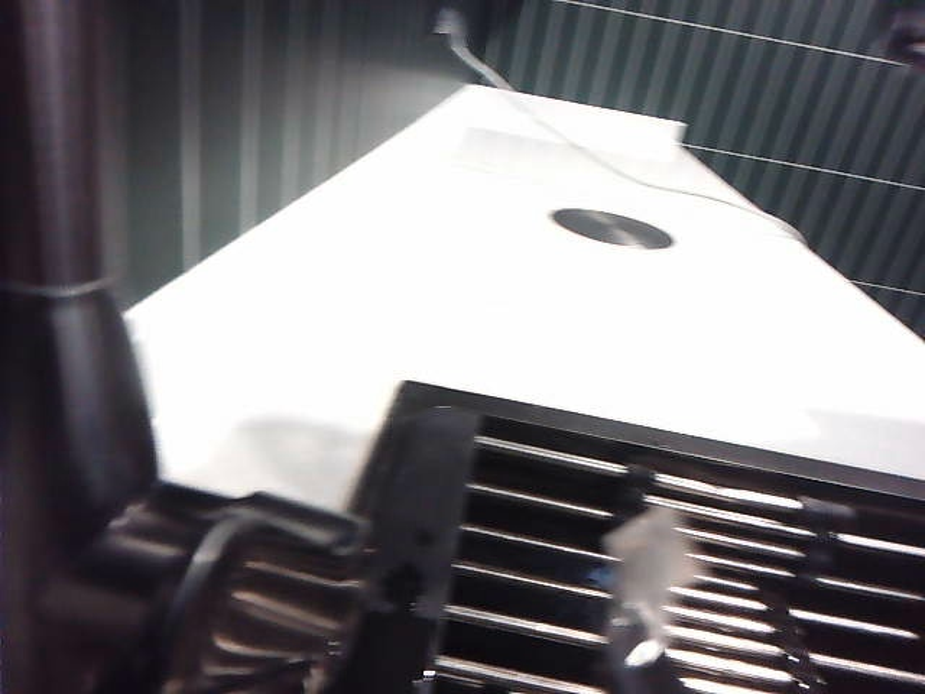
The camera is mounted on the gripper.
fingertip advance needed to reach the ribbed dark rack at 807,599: 20.5 cm
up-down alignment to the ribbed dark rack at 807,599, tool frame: Down 23.7 cm
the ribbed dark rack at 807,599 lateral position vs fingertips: Right 20.2 cm
